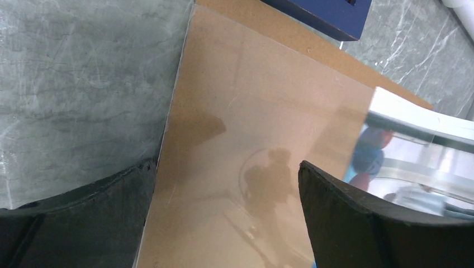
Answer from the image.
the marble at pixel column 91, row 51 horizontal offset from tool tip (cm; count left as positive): +6.6
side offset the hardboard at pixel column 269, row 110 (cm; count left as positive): -3.2
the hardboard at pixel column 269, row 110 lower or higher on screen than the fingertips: higher
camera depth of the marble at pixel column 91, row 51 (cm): 11.8
